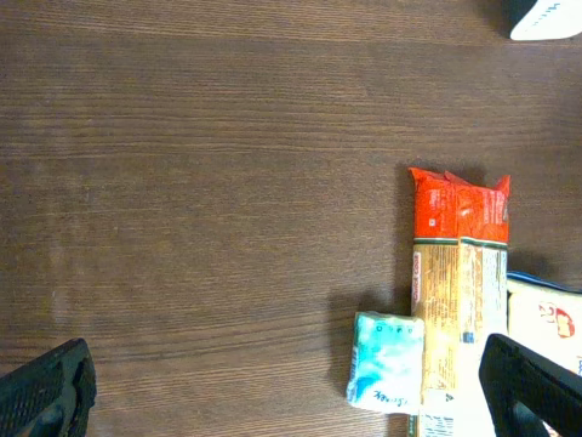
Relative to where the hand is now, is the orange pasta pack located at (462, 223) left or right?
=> right
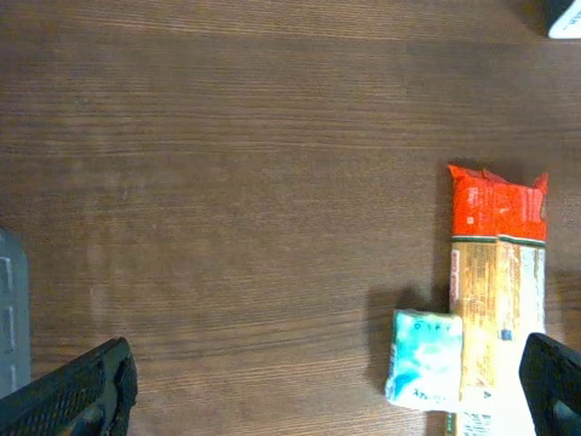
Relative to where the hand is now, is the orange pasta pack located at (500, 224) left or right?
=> right
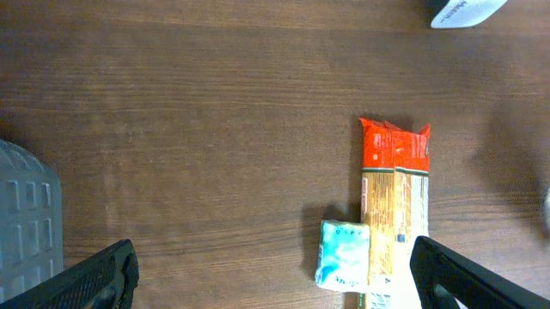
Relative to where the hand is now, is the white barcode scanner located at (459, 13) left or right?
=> right
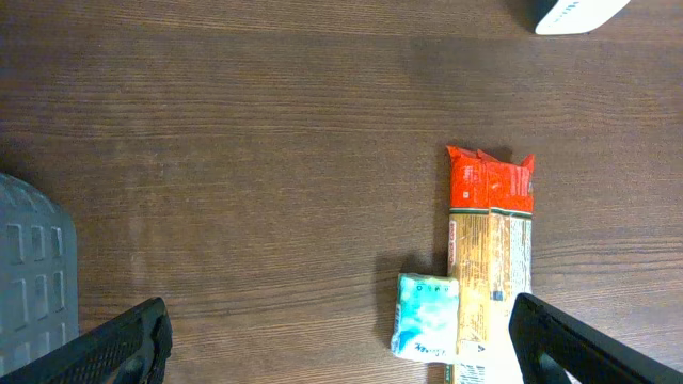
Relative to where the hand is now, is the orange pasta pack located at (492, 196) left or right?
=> right
